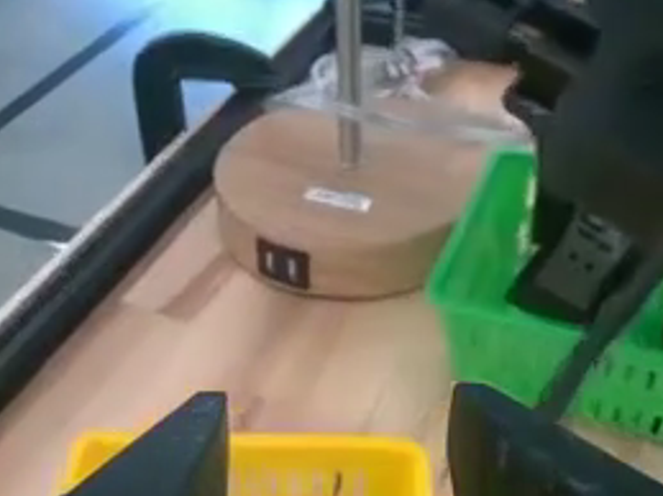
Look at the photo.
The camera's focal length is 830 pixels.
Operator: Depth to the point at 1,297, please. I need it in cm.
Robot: 167.2 cm
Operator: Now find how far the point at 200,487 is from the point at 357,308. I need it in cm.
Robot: 31.2 cm
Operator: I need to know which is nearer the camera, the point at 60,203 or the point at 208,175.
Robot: the point at 208,175
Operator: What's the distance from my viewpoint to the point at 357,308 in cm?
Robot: 39.1 cm
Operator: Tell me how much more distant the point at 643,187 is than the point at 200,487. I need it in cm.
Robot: 13.8 cm
